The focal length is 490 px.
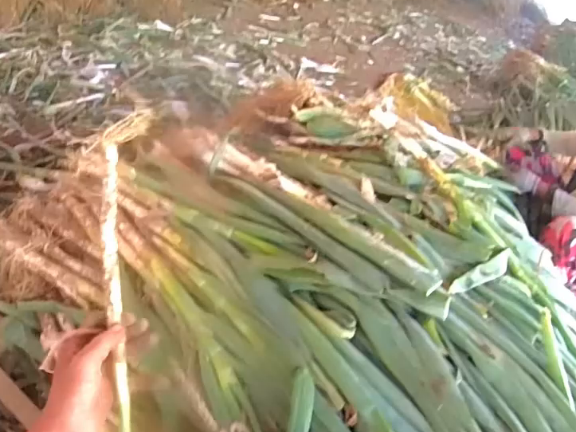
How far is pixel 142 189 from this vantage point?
0.772 meters

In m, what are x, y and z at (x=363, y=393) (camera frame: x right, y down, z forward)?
(0.095, 0.203, 0.546)

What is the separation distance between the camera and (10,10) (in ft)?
7.538

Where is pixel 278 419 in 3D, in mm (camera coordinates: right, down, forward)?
(-5, 240, 548)

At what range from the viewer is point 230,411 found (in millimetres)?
561

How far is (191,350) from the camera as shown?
23.83 inches

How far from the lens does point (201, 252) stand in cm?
68.7

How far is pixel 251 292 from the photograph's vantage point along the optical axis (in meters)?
0.639

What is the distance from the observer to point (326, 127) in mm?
1017

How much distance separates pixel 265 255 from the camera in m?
0.665

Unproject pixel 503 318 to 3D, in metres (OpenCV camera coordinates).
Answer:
(0.333, 0.137, 0.681)

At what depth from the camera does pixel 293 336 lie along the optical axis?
0.600 metres
